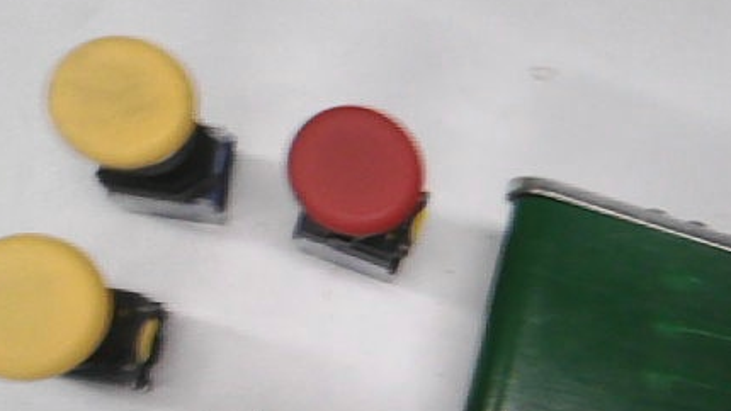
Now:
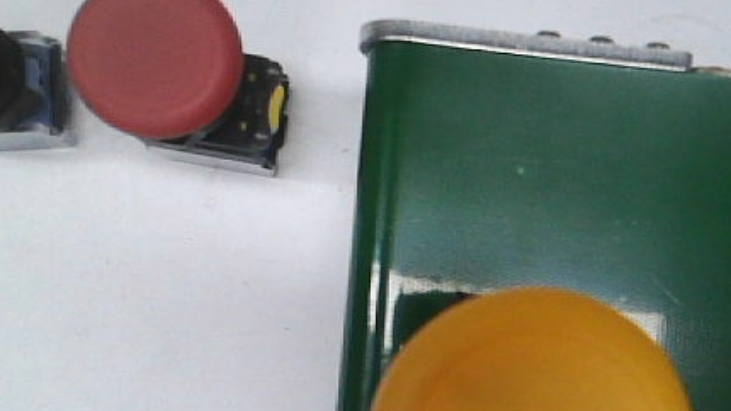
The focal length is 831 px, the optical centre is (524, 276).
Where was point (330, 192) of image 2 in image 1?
[430, 304]
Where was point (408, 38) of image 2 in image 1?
[552, 194]
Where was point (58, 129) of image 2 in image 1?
[221, 209]
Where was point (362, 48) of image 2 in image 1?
[509, 196]
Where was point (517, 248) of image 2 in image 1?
[613, 381]
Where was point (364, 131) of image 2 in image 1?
[502, 262]
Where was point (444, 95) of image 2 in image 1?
[575, 247]
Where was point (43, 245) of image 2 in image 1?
[174, 304]
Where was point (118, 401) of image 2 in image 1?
out of view
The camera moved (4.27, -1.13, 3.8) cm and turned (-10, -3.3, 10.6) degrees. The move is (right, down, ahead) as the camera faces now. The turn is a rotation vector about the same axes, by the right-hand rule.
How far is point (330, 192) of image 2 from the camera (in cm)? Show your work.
Same point in image 1: (430, 304)
Lens distortion: small
Without the rotation = (430, 304) rotated by (10, 3.3, -10.6) degrees = (471, 172)
Shift in x = 471 - 330 = 141 px
Pixels from centre = 471 - 524 = -53 px
Depth = (focal length · move right - pixels from centre · move ahead) / shift = (831 · 4.27 - (-53) · 3.8) / 141 = (3548.37 - (-201.4)) / 141 = 3749.77 / 141 = 26.6 cm
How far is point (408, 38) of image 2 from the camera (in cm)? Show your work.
Same point in image 1: (552, 194)
Lens distortion: small
Without the rotation = (552, 194) rotated by (10, 3.3, -10.6) degrees = (572, 35)
Shift in x = 572 - 408 = 164 px
Pixels from centre = 572 - 524 = 48 px
Depth = (focal length · move right - pixels from centre · move ahead) / shift = (831 · 4.27 - 48 · 3.8) / 164 = (3548.37 - 182.4) / 164 = 3365.97 / 164 = 20.5 cm
